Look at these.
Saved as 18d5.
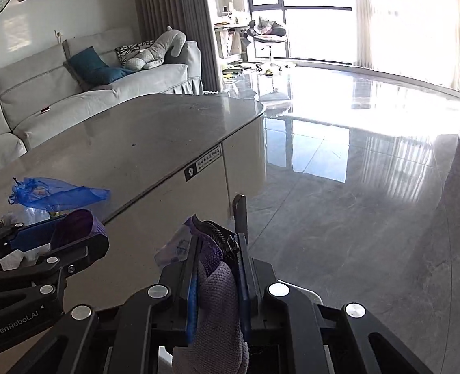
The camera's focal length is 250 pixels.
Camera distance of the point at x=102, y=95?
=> 1.46 m
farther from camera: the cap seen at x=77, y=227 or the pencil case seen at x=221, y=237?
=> the cap
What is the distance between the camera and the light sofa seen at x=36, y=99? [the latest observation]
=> 1.44 m
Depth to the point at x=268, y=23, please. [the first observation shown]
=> 2.98 m
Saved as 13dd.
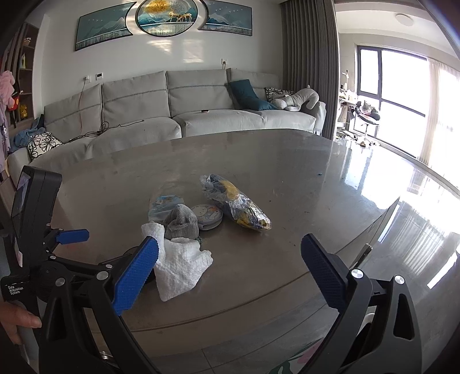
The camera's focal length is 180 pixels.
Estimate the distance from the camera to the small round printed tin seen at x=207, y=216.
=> 0.26 m
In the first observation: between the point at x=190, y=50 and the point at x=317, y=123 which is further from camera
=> the point at x=190, y=50
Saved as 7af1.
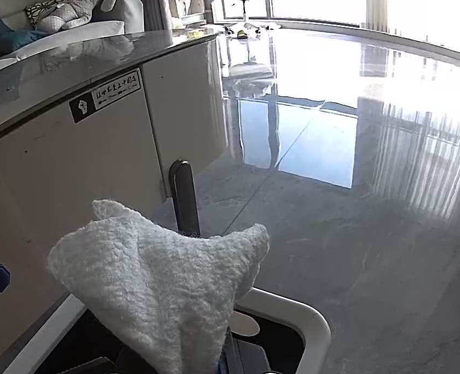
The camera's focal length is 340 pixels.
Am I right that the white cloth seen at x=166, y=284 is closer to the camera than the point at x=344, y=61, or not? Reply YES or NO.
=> YES
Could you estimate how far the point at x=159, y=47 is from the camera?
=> 0.47 m
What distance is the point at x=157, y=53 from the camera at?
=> 0.44 m
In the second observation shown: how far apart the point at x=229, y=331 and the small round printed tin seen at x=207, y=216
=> 0.16 m
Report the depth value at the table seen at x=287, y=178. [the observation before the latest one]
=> 0.39 m
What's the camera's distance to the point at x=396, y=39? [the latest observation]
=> 2.96 m
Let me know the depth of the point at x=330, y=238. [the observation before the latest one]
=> 0.23 m
